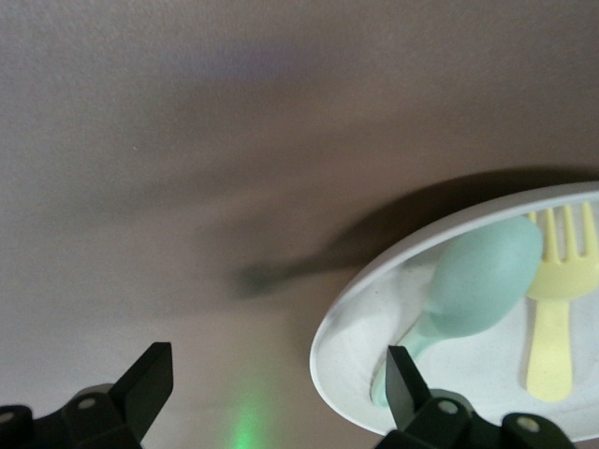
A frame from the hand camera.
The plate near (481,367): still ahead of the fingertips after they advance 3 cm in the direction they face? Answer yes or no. yes
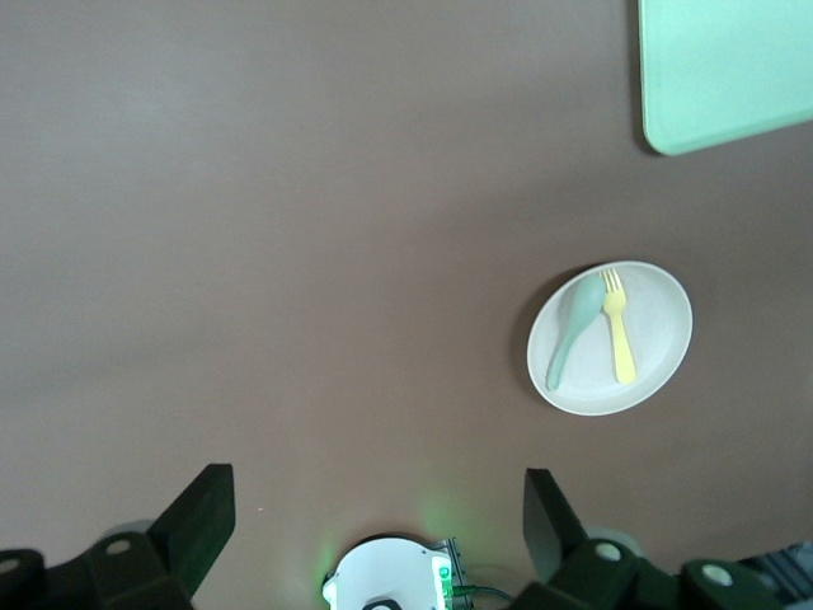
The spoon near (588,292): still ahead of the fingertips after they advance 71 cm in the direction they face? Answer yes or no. no
